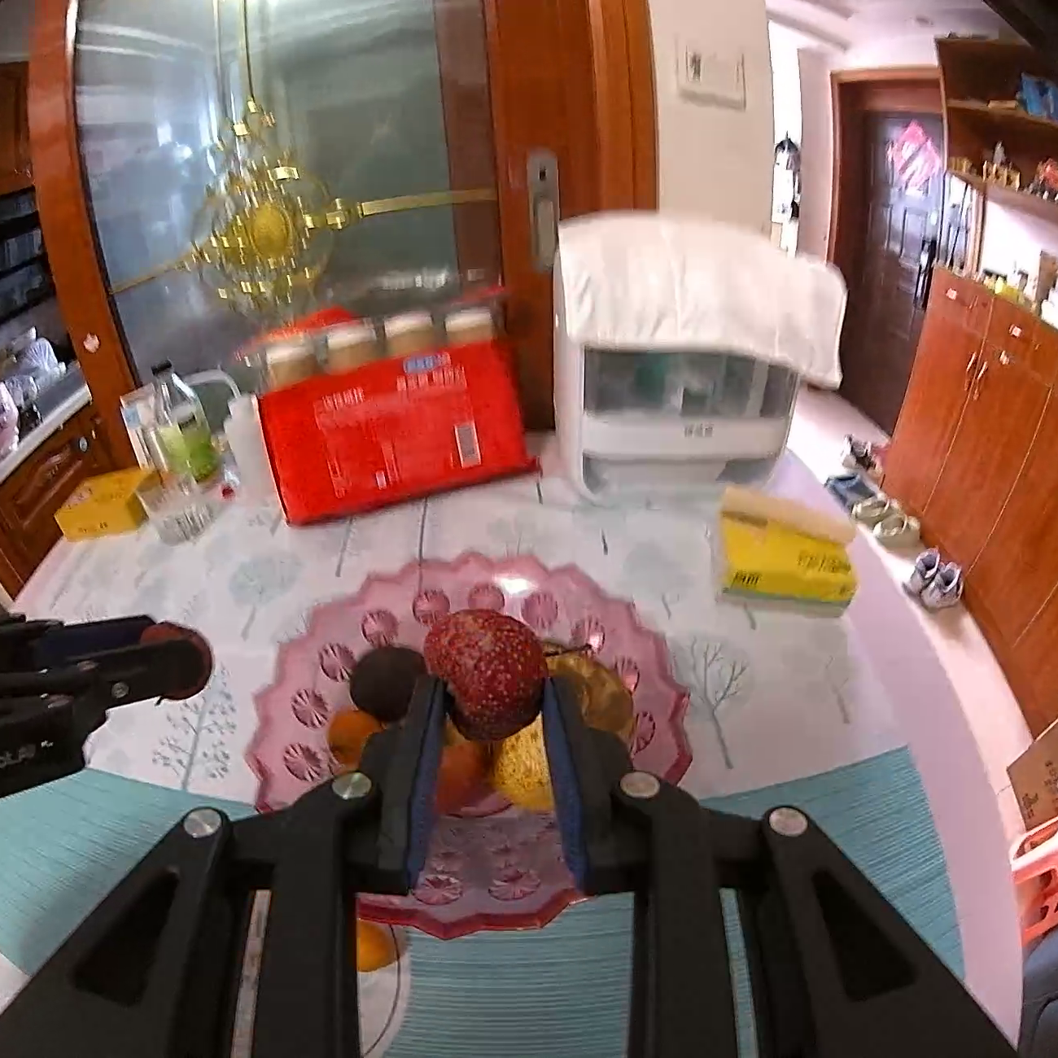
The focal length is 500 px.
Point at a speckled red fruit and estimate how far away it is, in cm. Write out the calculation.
Position in the image: (488, 655)
Edges: (462, 611), (520, 729)
Apparent size = √((520 - 462)² + (729 - 611)²) = 131 px
Actual size ≈ 3.3 cm
Depth = focal length × actual size / apparent size = 500 × 3.3 / 131 = 12.6 cm
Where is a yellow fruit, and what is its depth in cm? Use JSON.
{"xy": [375, 949], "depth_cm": 21.5}
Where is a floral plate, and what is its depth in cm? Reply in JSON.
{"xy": [492, 872], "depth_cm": 24.5}
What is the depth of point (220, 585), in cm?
48.6
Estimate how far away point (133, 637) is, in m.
0.158
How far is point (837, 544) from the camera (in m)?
0.383
